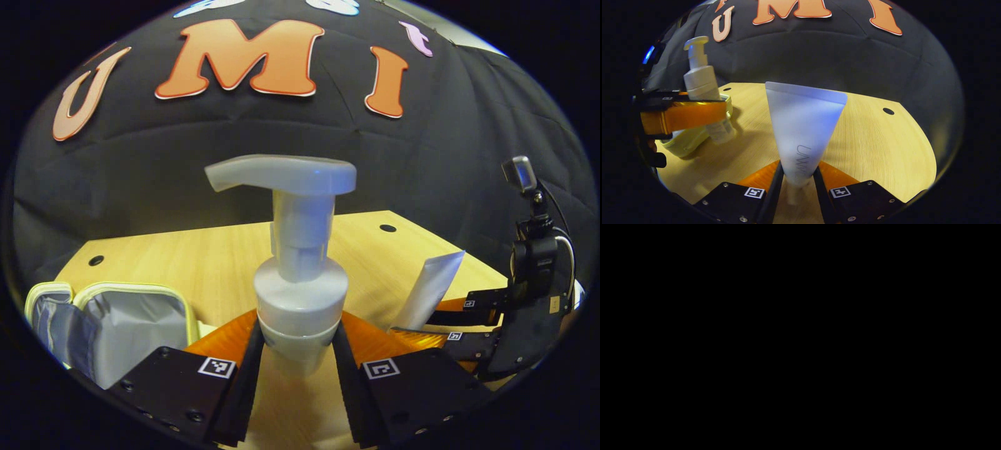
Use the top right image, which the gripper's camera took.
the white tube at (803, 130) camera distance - 7 cm
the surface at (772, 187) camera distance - 8 cm
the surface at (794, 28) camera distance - 33 cm
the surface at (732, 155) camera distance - 19 cm
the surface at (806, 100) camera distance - 6 cm
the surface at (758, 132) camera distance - 26 cm
